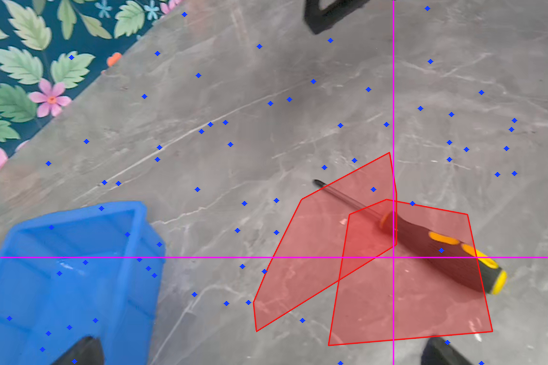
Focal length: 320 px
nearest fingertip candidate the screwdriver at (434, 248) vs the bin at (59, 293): The screwdriver
